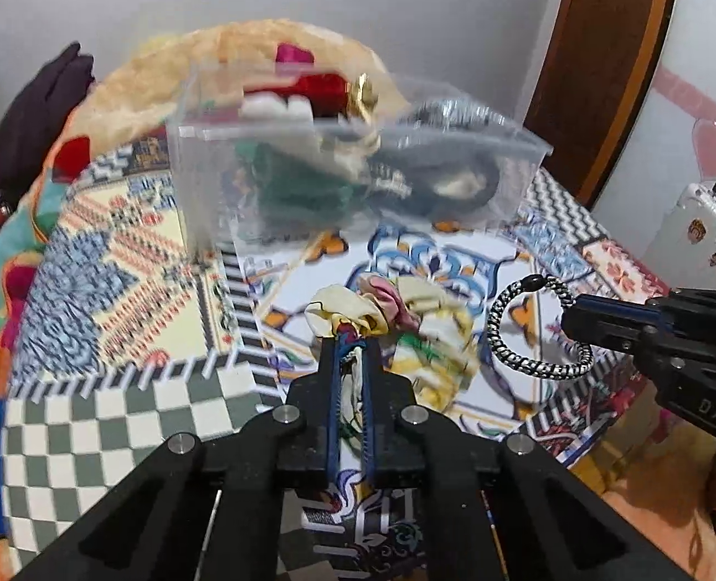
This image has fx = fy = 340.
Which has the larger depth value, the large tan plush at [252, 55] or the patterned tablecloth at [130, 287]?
The large tan plush.
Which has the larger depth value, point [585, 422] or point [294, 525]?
Point [585, 422].
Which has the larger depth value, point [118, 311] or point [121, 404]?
Point [118, 311].
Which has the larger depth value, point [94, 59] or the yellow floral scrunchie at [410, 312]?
Point [94, 59].
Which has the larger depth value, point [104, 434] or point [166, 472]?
Point [104, 434].
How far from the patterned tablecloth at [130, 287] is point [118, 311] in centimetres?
1.7 cm.
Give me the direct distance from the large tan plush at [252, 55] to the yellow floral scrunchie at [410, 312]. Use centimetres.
63.4 cm.
